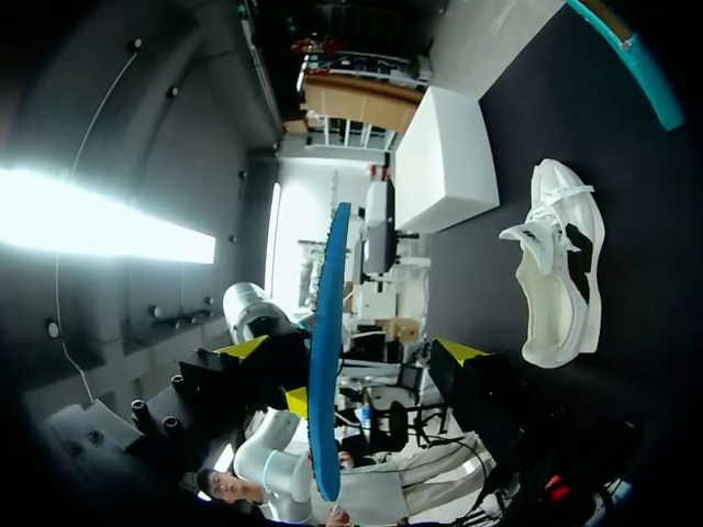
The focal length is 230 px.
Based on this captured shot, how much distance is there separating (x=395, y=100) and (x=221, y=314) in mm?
4466

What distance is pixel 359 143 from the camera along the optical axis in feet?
15.50

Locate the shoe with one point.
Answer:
(560, 276)

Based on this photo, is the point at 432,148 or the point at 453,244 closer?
the point at 432,148

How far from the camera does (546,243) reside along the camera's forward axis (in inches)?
7.29

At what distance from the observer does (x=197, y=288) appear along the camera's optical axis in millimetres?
3131

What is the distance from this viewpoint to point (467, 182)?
0.41 metres

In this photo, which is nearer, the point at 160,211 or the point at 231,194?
the point at 160,211

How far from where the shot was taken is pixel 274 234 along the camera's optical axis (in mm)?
4608

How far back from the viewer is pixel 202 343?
106.00 inches

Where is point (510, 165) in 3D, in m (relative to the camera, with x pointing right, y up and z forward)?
(0.322, 0.193, 0.369)

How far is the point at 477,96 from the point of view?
142.2 cm

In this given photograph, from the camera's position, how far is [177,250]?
157.6 centimetres

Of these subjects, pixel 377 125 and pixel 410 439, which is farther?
pixel 377 125

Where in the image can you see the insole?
(326, 331)

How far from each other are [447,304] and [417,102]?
3201 millimetres

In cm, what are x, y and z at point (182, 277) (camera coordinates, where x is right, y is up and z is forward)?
(-248.5, -26.5, 273.4)

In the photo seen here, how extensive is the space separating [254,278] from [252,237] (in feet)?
2.74

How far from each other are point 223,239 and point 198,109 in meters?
2.47
